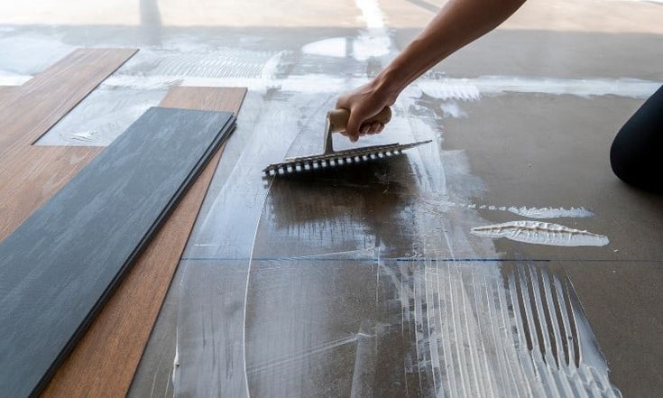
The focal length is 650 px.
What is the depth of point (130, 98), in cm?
138.8
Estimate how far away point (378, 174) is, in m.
1.15
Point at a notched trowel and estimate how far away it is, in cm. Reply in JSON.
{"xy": [341, 155], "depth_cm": 114.6}
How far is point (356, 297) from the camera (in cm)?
91.4
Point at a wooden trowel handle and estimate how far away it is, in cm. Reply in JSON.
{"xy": [345, 115], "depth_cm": 108.4}
